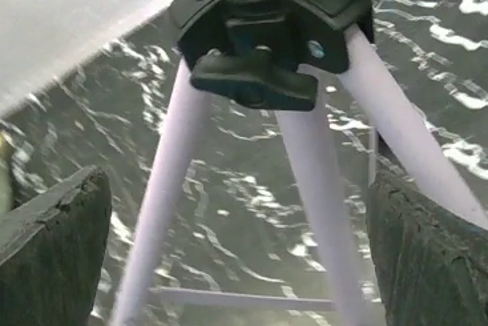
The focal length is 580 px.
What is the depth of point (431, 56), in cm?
52.9
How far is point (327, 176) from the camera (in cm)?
23.5
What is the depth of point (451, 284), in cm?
8.9
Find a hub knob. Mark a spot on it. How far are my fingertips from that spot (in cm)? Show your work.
Where the fingertips would meet: pixel (236, 179), depth ≈ 14.9 cm
Hub knob: pixel (258, 68), depth ≈ 16.0 cm
Ahead = object depth - fingertip depth = 16.0 - 14.9 = 1.1 cm
Right of the fingertips ≈ 0.6 cm
Down from the fingertips ≈ -2.9 cm
Total distance = sqrt(ahead^2 + right^2 + down^2) = sqrt(1.1^2 + 0.6^2 + (-2.9)^2) = 3.2 cm
